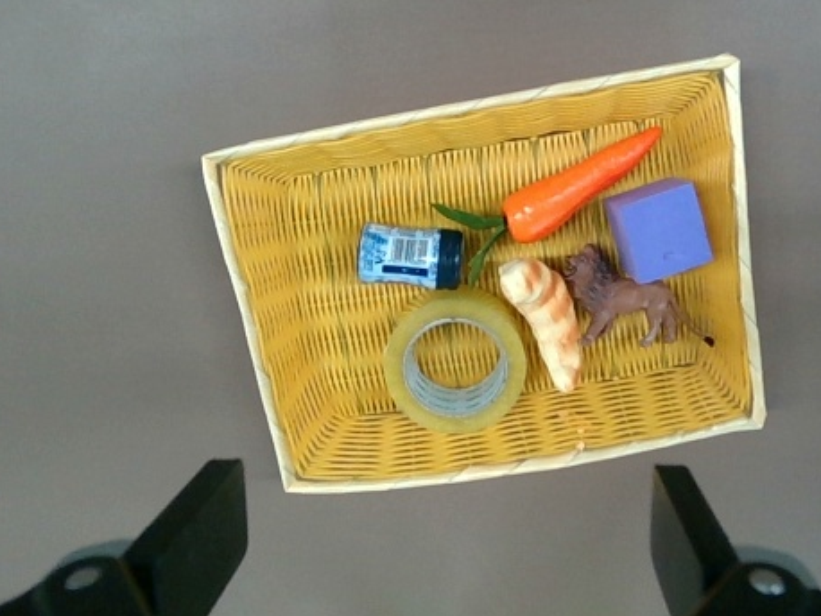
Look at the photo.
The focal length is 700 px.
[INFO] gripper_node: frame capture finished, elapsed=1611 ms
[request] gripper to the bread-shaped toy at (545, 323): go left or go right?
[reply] right
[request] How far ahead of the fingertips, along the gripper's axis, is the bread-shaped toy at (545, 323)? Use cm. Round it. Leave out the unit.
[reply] 37
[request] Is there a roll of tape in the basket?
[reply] Yes, there is a roll of tape in the basket.
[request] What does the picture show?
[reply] A yellow woven basket on a grey surface holds a toy carrot, a purple block, a lion figure, a roll of tape, a small blue-labelled container and a bread-like toy, with two dark gripper fingers at the bottom edge.
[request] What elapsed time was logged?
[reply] 1611 ms
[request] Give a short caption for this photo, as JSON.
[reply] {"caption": "Assorted small objects in a yellow wicker basket"}
